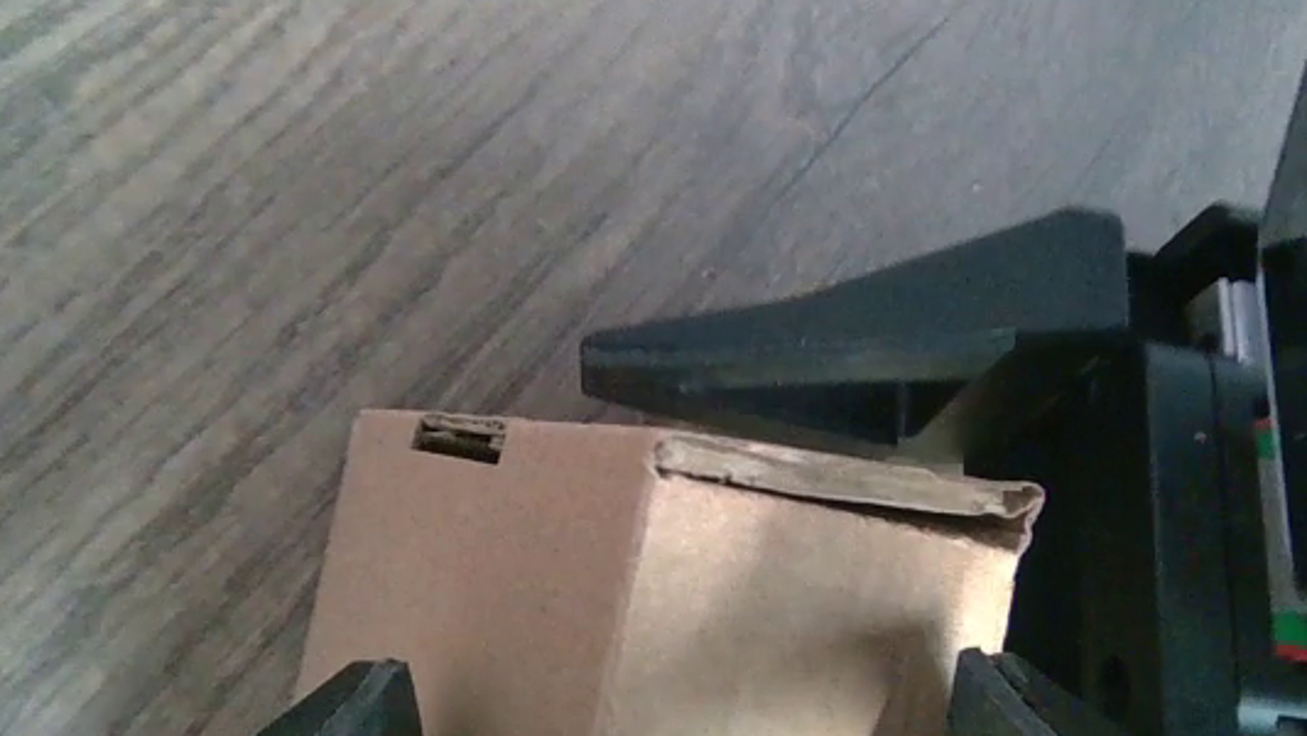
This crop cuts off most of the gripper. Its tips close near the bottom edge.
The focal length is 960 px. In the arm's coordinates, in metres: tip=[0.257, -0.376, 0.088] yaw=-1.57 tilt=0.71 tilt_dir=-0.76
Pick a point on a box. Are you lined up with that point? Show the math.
Box: at (678, 644)
Where the gripper would land if lowered vertically: (685, 714)
Gap right in the picture ~ -0.007 m
Gap up in the picture ~ 0.010 m
Picture right, in the arm's axes = (cos(yaw), sin(yaw)) = (cos(-1.57), sin(-1.57)) = (0.001, -1.000)
Picture up, in the arm's axes = (-sin(yaw), cos(yaw)) = (1.000, 0.001)
Move = gap right * picture right + gap up * picture up = -0.007 * (0.001, -1.000) + 0.010 * (1.000, 0.001) = (0.010, 0.007) m
New position = tip + move = (0.257, -0.376) + (0.010, 0.007) = (0.267, -0.369) m
Distance to move = sqrt(0.010**2 + 0.007**2) = 0.012 m
Lined up (within 0.02 m)? 0.012 < 0.02, so yes
